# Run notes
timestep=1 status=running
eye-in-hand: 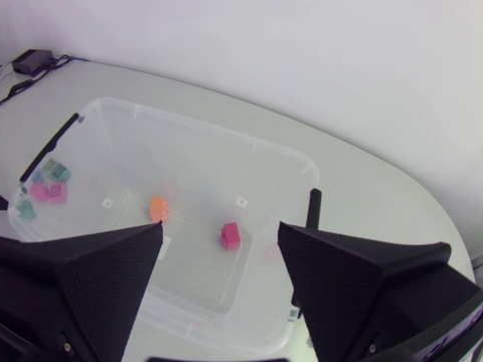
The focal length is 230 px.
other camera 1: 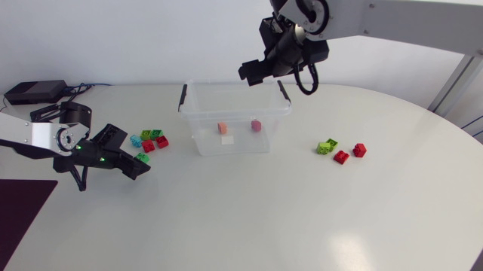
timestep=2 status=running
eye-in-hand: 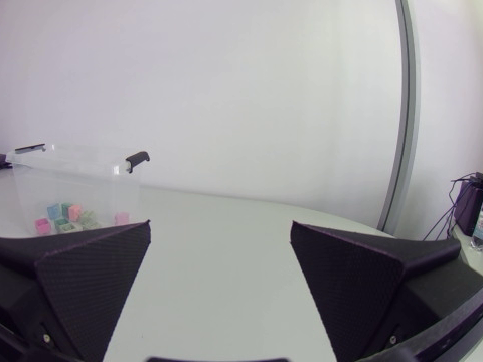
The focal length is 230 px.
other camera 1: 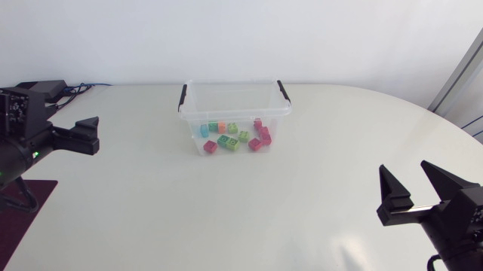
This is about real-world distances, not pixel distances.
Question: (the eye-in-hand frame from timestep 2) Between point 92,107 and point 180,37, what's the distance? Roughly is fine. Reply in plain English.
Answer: The distance is about 17 inches.

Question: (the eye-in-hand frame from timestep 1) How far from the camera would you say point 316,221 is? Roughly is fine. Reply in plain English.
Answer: I'd say 7 inches.

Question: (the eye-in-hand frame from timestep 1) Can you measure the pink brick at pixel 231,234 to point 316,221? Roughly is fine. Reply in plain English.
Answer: Approximately 6 inches.

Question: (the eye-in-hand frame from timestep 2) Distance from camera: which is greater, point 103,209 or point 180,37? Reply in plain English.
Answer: Point 180,37 sits farther back.

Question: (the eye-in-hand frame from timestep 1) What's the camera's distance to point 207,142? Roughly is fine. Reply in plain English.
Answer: I'd estimate 10 inches.

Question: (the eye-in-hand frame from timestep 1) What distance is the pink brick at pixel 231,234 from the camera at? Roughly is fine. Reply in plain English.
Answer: Somewhere near 13 inches.

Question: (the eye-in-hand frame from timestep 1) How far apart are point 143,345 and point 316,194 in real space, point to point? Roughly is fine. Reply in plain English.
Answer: It comes to 12 inches.

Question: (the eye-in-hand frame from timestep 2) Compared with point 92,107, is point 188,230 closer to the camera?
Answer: yes

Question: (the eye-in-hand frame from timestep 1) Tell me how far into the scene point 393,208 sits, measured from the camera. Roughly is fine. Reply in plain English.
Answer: Approximately 17 inches.

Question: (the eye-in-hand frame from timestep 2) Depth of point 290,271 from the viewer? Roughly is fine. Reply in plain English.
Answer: Somewhere near 16 inches.

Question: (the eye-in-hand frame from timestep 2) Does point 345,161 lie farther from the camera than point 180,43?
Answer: yes

